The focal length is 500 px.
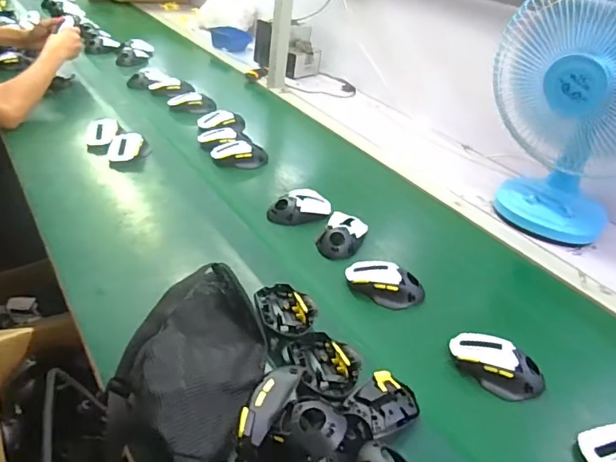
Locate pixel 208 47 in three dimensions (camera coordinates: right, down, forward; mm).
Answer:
(-341, -628, 1671)

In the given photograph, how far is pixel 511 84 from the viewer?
88.3cm

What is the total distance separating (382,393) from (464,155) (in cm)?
74.4

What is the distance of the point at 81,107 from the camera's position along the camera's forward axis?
3.689 feet

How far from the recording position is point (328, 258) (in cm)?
81.5

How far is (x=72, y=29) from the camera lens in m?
1.209

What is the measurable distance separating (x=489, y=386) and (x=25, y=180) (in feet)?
2.751

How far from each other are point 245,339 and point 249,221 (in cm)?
26.8

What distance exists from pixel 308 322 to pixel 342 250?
20.0 centimetres

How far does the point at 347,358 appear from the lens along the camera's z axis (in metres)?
0.595

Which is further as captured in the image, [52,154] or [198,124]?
[198,124]

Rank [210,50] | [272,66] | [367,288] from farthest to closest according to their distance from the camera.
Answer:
[210,50] > [272,66] > [367,288]

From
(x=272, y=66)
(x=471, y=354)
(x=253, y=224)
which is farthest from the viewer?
(x=272, y=66)

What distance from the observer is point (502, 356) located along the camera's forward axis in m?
0.641

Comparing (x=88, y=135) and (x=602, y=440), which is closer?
(x=602, y=440)

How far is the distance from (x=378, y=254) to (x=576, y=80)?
57.1 cm

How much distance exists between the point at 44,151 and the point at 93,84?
0.400 metres

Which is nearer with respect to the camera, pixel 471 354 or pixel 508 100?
pixel 471 354

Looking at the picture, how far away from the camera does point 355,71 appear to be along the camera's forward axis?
1.468 m

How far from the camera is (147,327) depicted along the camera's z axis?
597 mm

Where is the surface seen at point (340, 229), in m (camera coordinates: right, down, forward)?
(0.053, -0.005, 0.822)

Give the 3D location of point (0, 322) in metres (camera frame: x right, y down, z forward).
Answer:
(-0.688, 0.202, 1.115)

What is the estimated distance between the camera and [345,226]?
2.702 ft
